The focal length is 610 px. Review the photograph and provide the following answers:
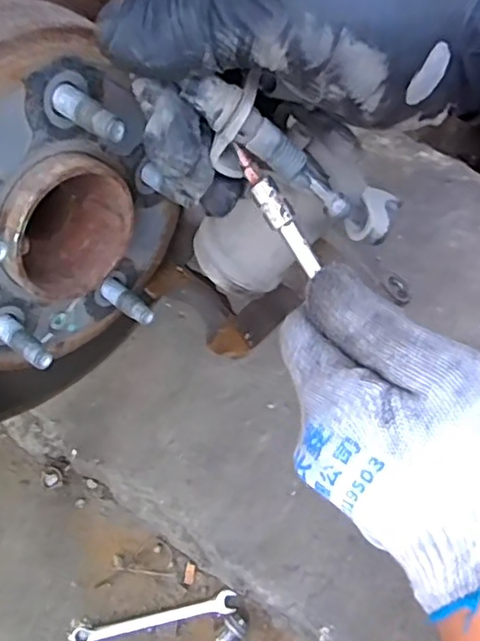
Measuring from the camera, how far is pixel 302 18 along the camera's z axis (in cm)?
20.6

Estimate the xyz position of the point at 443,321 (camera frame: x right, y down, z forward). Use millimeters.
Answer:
(244, 6, 734)

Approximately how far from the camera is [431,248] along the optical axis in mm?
800

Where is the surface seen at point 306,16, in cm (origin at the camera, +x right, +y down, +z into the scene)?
(2.1, -9.0, 20.6)

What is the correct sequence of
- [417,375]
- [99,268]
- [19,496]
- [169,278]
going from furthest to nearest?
1. [19,496]
2. [169,278]
3. [99,268]
4. [417,375]

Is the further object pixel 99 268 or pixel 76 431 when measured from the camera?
pixel 76 431

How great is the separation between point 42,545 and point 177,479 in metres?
0.178

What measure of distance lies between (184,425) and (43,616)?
0.259m

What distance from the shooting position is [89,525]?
0.672m

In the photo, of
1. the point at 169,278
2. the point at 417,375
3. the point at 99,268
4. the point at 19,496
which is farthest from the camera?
the point at 19,496

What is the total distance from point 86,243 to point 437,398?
20.4cm

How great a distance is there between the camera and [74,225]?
33.1cm

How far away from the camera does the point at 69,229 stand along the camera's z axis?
12.96 inches

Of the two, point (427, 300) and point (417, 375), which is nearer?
point (417, 375)

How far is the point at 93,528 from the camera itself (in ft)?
2.201

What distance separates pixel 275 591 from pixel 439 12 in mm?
517

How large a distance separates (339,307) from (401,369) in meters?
0.036

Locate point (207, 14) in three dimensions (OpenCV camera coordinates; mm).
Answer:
(-10, -95, 215)

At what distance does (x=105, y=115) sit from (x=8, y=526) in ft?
1.866

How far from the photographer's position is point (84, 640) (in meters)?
0.592

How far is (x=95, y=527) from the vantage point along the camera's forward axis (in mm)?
671

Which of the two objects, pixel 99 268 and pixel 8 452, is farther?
pixel 8 452

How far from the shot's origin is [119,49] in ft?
0.736
